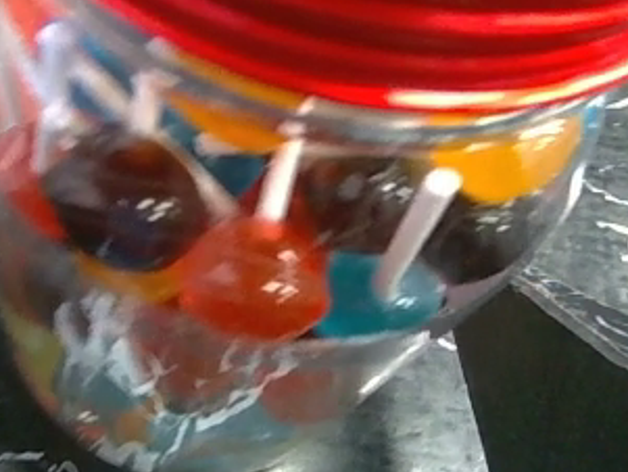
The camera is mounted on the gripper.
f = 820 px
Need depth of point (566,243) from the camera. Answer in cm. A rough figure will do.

20 cm

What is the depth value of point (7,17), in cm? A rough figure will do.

7 cm

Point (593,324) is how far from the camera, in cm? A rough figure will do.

11 cm

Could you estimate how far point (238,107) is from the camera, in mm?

65 mm

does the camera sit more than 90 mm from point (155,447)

yep

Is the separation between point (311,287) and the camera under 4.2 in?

yep

